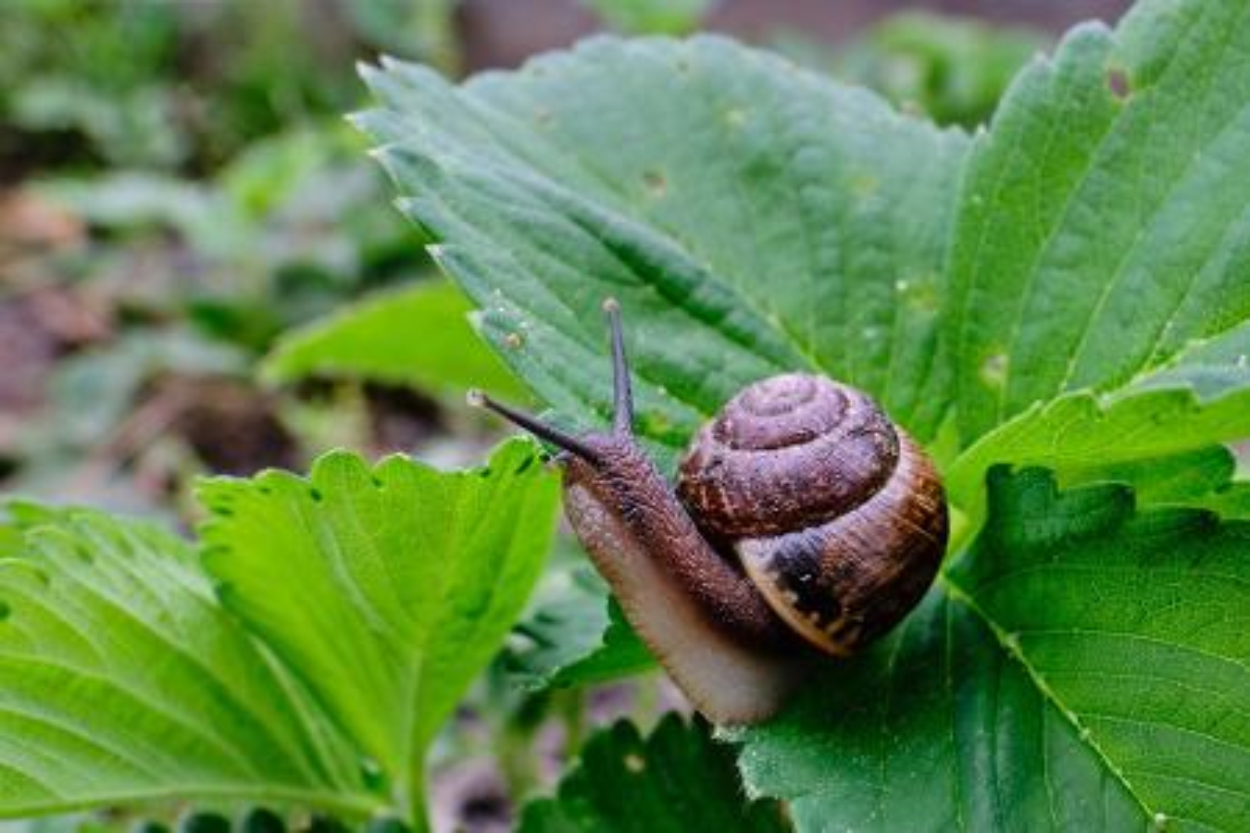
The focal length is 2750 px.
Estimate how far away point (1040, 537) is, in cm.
18.4
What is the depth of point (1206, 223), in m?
0.192
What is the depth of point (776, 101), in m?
0.222
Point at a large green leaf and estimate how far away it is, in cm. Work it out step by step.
Pixel: (681, 220)
Opposite edges: (359, 120), (937, 281)
Apparent size = sqrt((937 - 359)**2 + (281 - 120)**2) = 600 px
True size ~ 4.6 cm
Distance from the camera = focal length * true size / apparent size = 2750 * 4.6 / 600 = 21.1 cm
